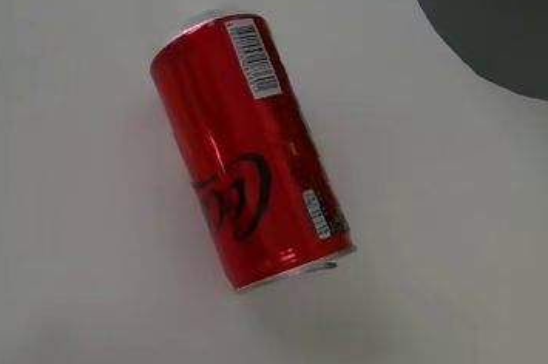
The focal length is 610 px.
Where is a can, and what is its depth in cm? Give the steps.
Position in the image: (252, 150)
Endpoints: (196, 23), (295, 272)
Apparent size = √((295 - 196)² + (272 - 23)²) = 268 px
True size ≈ 10.1 cm
Distance = focal length × true size / apparent size = 610 × 10.1 / 268 = 23.0 cm
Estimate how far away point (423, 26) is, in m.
0.306
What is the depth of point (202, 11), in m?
0.285
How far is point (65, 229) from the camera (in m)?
0.256
